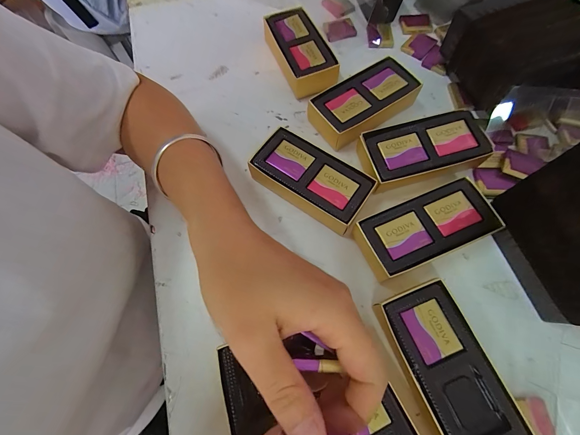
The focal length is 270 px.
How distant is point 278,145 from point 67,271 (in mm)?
200

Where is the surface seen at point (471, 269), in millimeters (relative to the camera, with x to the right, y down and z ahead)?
(168, 48, 247)

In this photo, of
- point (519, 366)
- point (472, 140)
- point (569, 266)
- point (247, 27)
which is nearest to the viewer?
point (569, 266)

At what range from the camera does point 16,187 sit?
0.164m

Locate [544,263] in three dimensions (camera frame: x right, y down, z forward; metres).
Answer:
(0.198, 0.036, 0.208)

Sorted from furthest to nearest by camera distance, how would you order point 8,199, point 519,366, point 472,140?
point 472,140 → point 519,366 → point 8,199

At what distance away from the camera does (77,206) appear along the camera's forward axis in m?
0.201

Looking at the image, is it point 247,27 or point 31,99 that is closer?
point 31,99

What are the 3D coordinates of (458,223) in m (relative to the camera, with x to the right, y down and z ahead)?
(0.146, 0.005, 0.231)

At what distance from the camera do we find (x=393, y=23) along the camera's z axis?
1.219 feet

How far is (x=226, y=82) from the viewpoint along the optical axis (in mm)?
346

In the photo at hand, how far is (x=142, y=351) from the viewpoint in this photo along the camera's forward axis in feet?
0.877

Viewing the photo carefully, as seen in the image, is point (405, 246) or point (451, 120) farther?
point (451, 120)

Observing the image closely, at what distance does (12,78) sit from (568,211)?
369 millimetres

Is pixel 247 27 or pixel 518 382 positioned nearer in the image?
pixel 518 382

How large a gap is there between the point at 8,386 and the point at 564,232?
1.215 feet

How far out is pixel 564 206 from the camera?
0.186 meters

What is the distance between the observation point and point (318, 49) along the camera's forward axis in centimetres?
31.6

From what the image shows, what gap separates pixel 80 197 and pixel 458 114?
0.347 meters

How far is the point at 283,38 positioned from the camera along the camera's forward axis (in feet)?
1.072

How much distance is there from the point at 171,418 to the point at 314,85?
0.360 metres

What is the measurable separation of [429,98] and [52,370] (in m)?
0.436

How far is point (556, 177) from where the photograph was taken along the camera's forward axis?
0.186m
